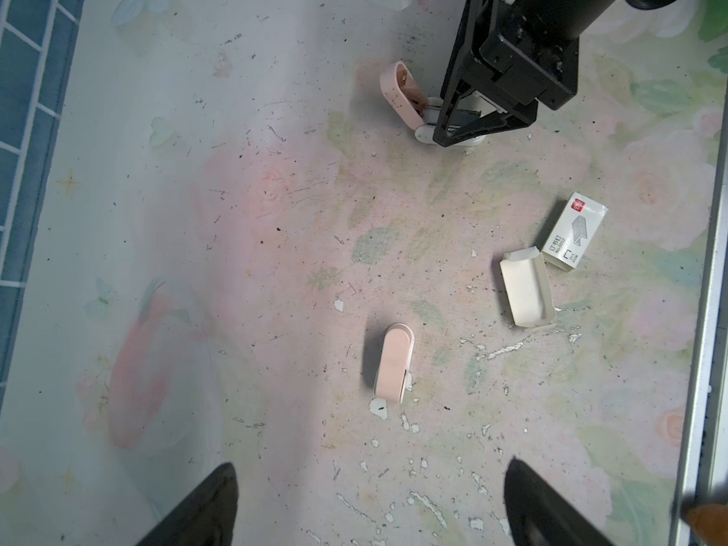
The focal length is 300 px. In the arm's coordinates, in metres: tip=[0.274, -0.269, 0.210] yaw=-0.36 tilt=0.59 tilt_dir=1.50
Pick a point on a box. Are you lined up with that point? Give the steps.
Box: at (582, 214)
Going straight down, the gripper lands at: (402, 382)
Error right in the image ≈ 0.153 m
Error up in the image ≈ 0.131 m
Image right, in the arm's axes = (cos(yaw), sin(yaw)) = (cos(-0.36), sin(-0.36)) = (0.936, -0.352)
Image up, in the arm's axes = (-sin(yaw), cos(yaw)) = (0.352, 0.936)
Move = error right * image right + error up * image up = 0.153 * (0.936, -0.352) + 0.131 * (0.352, 0.936) = (0.189, 0.069) m
Goal = tip + move = (0.274, -0.269) + (0.189, 0.069) = (0.463, -0.200) m
Length of the move = sqrt(0.189^2 + 0.069^2) = 0.201 m
Lined up (within 0.02 m)? 0.201 >= 0.02, so no
